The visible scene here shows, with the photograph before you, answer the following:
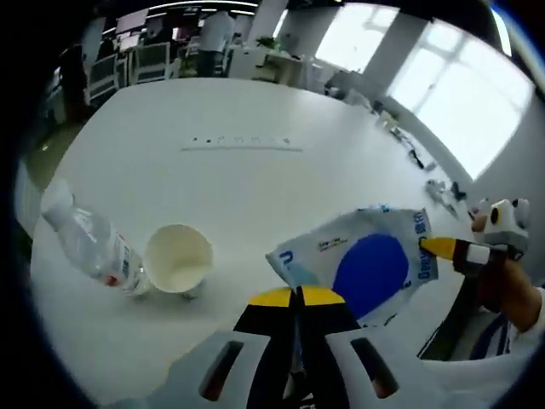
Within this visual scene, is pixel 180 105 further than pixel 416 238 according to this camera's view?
Yes

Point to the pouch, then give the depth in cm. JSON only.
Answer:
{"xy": [366, 264], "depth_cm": 14.2}

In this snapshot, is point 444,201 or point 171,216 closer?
point 171,216

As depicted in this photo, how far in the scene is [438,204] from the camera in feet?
2.042

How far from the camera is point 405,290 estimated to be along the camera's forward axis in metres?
0.160

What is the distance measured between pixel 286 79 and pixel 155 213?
135.55 inches

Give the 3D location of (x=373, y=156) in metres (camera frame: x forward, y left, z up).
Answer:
(0.599, -0.308, 0.201)

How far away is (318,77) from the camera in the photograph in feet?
8.071

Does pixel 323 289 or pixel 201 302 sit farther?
pixel 201 302

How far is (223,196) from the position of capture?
0.954ft

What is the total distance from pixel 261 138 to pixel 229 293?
358 millimetres

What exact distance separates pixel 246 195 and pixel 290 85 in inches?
125.13

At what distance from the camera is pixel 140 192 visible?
0.233 metres

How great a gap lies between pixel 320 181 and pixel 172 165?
316mm

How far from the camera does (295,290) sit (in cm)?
11.3

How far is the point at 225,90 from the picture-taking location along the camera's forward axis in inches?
22.09

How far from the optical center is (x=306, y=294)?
97 mm

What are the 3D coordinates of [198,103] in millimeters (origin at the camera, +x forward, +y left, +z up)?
(451, 293, 343)
